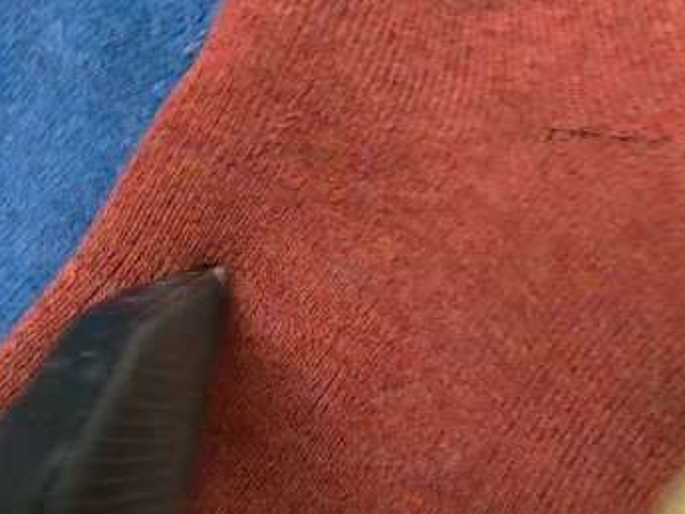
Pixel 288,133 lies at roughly 10 cm from the camera.
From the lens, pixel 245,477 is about 10 cm away.
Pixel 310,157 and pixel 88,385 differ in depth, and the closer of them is pixel 88,385.
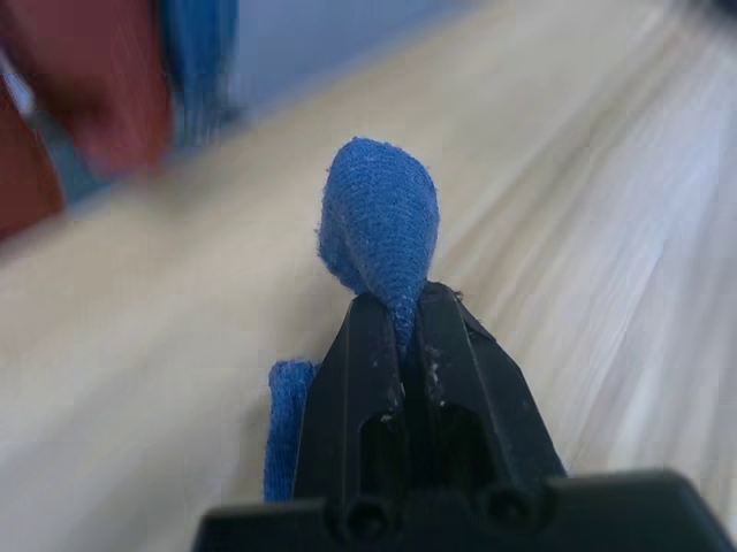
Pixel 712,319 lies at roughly 21 cm from the camera.
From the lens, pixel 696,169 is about 27 cm away.
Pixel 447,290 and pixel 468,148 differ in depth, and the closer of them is pixel 447,290.
